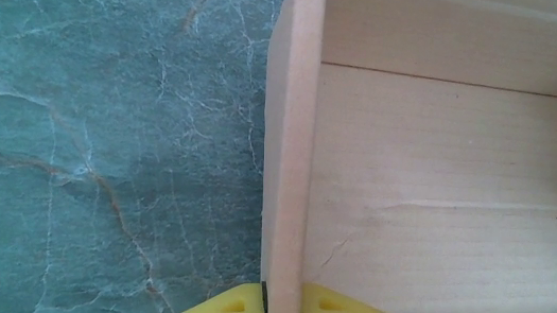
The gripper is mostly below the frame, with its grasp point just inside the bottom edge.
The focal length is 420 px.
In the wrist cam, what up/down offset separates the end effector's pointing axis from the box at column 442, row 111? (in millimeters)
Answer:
up by 24 millimeters
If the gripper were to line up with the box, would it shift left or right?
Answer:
right
